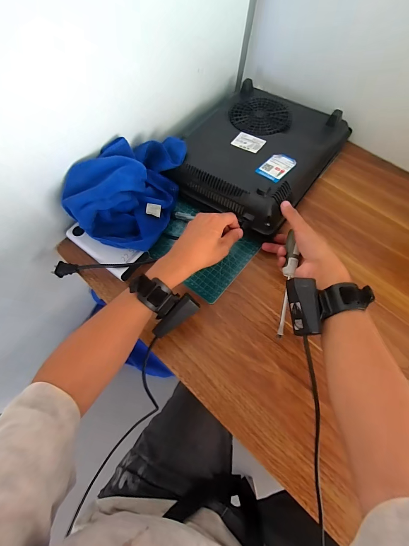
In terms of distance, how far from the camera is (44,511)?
0.736 feet

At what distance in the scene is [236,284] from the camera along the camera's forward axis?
459 mm

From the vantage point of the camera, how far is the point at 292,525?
0.47 metres

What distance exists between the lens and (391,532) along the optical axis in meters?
0.20

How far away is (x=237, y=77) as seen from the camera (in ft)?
2.08

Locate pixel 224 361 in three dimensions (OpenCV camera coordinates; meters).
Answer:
(0.031, 0.132, 0.408)

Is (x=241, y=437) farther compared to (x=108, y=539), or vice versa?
(x=241, y=437)

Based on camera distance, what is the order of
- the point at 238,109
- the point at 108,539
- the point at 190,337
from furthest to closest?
the point at 238,109
the point at 190,337
the point at 108,539

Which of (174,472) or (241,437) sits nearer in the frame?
(241,437)

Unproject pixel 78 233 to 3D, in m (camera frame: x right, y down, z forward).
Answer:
(-0.225, -0.070, 0.485)

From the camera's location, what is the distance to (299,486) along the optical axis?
0.34 m

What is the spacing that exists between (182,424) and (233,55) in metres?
0.75

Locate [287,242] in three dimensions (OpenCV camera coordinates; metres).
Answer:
(0.136, -0.049, 0.439)

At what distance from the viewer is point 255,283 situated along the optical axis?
1.503ft

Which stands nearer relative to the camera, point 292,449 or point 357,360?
point 357,360

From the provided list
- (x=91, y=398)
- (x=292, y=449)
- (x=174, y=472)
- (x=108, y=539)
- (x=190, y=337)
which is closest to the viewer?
(x=108, y=539)

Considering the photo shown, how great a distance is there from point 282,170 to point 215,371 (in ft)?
1.15

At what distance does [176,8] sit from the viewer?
1.553 ft

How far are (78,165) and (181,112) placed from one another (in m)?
0.28

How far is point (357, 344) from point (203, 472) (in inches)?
14.48

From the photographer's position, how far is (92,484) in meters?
0.55

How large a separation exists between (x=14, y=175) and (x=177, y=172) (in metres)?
0.28

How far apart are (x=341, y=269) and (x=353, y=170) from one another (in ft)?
1.08
